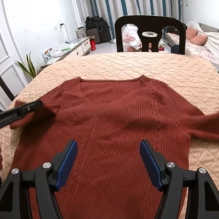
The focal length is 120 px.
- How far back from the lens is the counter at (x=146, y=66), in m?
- 0.350m.
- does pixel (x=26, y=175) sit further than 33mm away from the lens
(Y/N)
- Y.
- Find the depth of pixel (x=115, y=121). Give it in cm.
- 20.1cm.
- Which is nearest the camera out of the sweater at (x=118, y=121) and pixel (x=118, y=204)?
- Pixel (x=118, y=204).
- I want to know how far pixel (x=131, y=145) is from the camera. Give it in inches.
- 6.6in.
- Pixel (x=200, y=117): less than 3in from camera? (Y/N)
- N.
